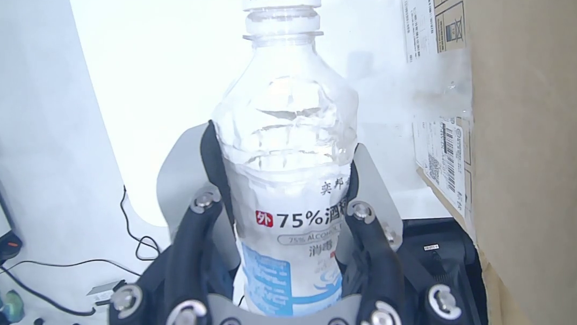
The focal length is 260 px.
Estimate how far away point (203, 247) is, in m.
0.079
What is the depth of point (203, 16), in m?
0.329
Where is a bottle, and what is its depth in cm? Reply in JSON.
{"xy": [286, 104], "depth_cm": 9.2}
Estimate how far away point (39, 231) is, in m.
1.357
